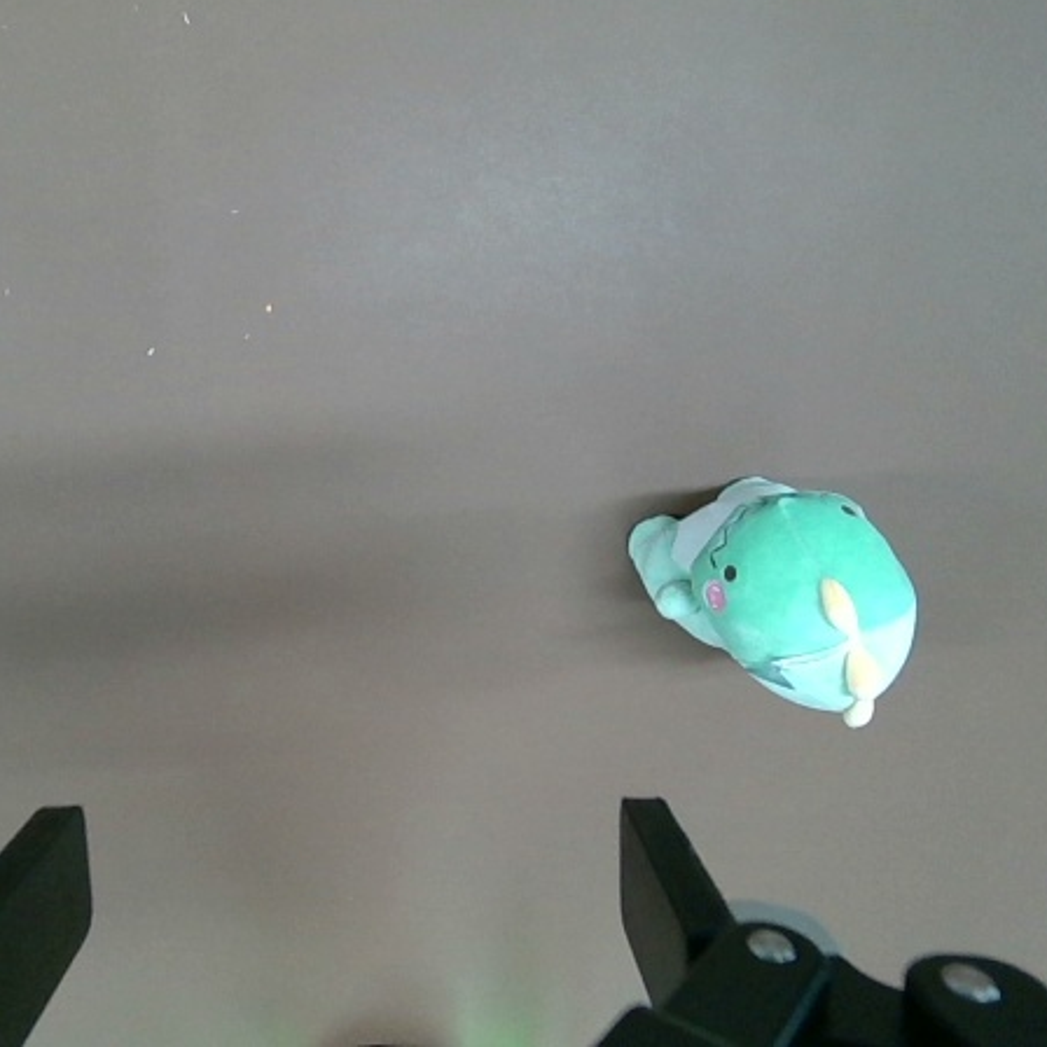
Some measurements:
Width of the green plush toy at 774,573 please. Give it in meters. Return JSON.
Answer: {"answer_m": 0.097}
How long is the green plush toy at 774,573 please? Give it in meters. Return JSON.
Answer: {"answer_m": 0.142}
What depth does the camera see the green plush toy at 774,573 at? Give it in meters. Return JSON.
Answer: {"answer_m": 0.438}
